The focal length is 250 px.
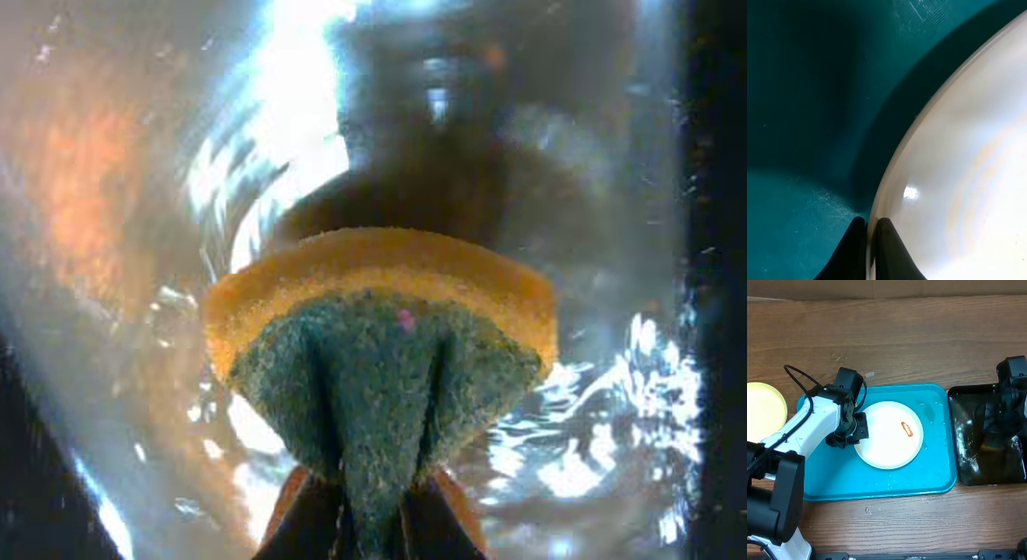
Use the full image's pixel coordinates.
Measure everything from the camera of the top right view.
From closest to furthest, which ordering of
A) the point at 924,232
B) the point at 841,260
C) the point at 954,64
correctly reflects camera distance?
the point at 841,260 → the point at 954,64 → the point at 924,232

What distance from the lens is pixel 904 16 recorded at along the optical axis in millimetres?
76

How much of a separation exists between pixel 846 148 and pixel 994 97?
55 millimetres

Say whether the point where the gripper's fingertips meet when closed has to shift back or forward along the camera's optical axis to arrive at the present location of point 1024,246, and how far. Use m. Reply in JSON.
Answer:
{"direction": "forward", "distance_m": 0.026}

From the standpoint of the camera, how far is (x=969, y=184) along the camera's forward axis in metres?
0.102

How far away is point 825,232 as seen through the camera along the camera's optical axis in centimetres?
10.6

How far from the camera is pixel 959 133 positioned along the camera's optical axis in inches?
3.65

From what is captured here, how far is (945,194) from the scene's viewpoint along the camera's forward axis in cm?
10.2

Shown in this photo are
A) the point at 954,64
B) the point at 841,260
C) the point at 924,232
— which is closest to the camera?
the point at 841,260

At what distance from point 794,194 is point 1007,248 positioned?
0.326 ft

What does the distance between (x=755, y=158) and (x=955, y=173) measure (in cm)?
7.5

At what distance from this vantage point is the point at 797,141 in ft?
0.288

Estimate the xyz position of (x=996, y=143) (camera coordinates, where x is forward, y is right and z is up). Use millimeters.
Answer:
(97, 41, -1)

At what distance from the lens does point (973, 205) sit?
0.349ft

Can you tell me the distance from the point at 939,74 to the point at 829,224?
0.239ft

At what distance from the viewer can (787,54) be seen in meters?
0.076

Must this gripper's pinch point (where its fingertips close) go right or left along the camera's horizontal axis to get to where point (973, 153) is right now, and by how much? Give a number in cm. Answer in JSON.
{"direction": "right", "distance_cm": 3.9}

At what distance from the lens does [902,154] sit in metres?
0.093

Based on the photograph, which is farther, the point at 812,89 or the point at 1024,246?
the point at 1024,246

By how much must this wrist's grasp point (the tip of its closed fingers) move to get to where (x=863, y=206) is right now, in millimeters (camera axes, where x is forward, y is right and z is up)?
(7, -3, 7)

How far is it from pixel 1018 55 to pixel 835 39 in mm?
59

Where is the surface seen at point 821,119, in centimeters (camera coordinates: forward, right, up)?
(8.6, -2.2, 0.7)

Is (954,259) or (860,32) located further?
(954,259)

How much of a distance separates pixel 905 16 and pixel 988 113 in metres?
0.044

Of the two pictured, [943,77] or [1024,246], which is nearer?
[943,77]

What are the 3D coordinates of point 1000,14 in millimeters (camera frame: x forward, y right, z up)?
(80, 35, 39)

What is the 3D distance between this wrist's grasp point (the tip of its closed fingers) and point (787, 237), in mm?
38
